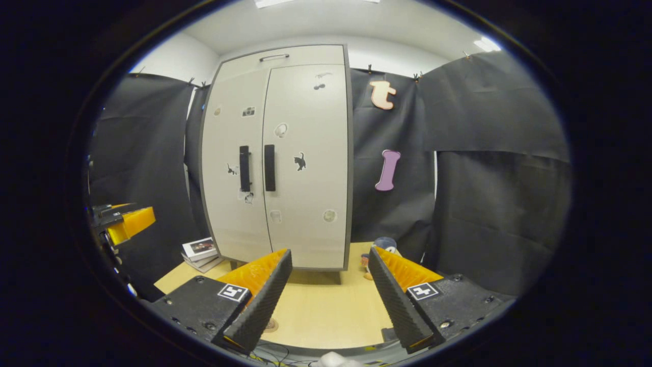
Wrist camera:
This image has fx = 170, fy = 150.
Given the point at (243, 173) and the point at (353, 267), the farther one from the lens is the point at (353, 267).
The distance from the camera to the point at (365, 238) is forty-three inches.
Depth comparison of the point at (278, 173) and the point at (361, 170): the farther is the point at (361, 170).
